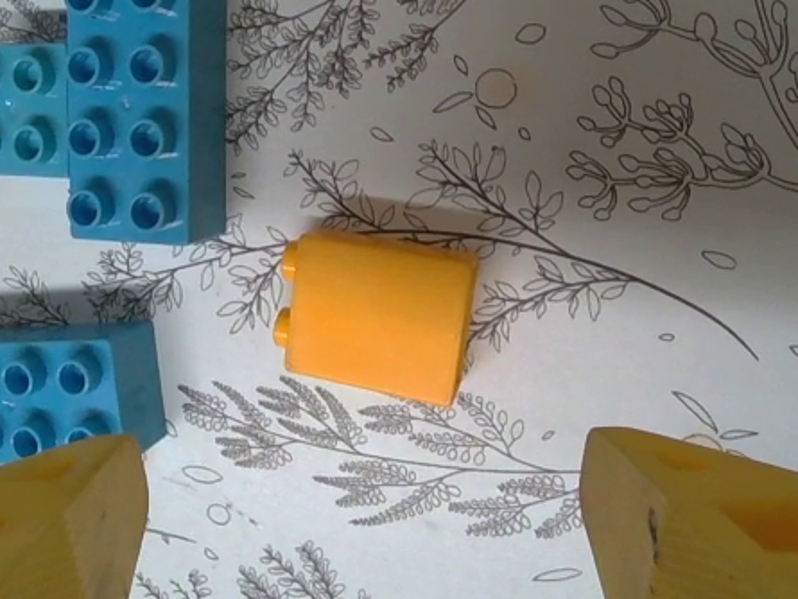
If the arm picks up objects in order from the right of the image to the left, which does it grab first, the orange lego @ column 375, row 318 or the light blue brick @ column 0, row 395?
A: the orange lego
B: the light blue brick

A

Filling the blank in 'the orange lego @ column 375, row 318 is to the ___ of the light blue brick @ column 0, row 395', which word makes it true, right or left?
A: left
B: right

B

